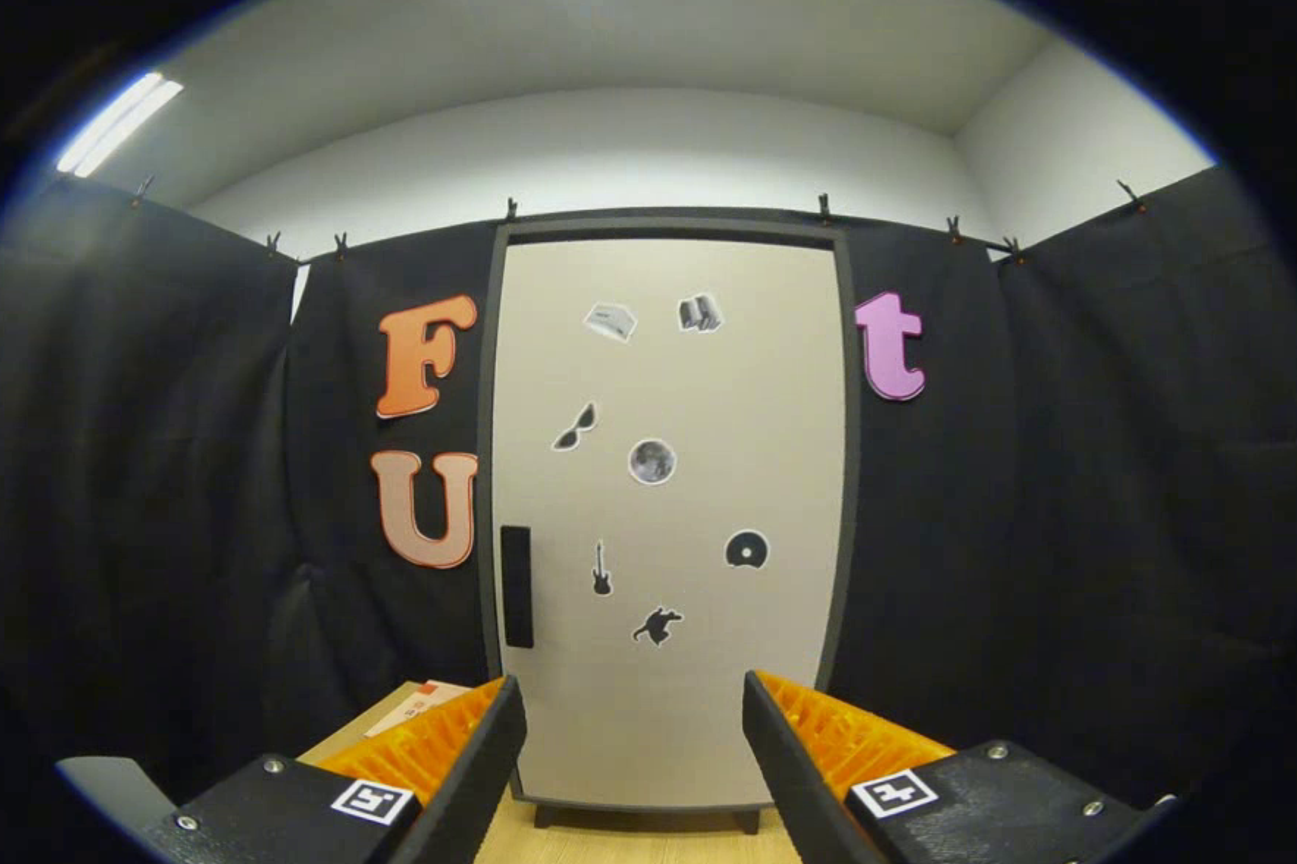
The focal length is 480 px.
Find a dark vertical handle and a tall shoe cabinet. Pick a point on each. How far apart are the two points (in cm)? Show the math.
Dark vertical handle: pixel (517, 586), depth ≈ 43.0 cm
Tall shoe cabinet: pixel (672, 521), depth ≈ 42.3 cm
Offset in the image plane ≈ 15.9 cm
Depth offset = 43.0 - 42.3 = 0.7 cm
Distance = sqrt(offset in the image plane^2 + depth offset^2) = sqrt(15.9^2 + 0.7^2) = 15.9 cm
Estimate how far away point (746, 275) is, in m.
0.40
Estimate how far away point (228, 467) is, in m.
0.82
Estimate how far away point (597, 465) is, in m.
0.42
